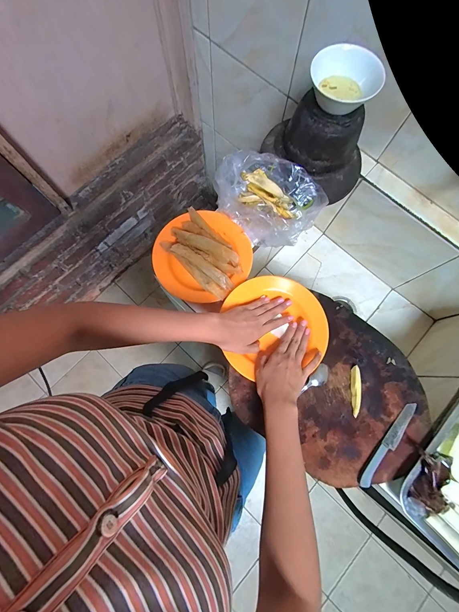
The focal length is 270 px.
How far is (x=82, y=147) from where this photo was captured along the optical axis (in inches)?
35.43

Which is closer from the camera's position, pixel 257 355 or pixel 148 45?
pixel 257 355

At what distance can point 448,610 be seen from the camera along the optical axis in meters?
1.075

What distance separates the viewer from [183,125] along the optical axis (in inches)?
42.93

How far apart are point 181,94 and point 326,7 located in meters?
0.611

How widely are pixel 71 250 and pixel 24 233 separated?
163 millimetres

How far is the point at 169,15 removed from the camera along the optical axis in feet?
2.611

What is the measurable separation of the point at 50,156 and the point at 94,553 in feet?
3.438

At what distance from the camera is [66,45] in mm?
697

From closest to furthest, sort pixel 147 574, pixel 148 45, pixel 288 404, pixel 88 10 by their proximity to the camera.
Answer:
pixel 147 574 → pixel 288 404 → pixel 88 10 → pixel 148 45

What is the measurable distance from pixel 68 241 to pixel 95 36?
612mm

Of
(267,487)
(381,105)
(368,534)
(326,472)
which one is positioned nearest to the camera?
(267,487)

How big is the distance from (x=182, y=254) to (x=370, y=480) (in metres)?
0.555

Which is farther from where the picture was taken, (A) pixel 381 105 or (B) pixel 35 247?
(B) pixel 35 247

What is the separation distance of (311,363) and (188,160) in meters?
1.085

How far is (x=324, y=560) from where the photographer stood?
114.2cm

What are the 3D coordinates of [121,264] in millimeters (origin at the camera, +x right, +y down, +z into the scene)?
(-541, -208, 1347)

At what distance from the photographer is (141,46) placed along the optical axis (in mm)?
845

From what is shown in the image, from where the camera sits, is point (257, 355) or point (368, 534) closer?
point (257, 355)

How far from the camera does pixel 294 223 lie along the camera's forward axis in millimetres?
570

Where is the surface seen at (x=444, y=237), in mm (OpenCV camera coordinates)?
(518, -164, 646)

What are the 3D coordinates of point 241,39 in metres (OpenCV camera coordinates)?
(0.033, -0.713, 0.719)

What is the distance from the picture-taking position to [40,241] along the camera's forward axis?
3.052ft
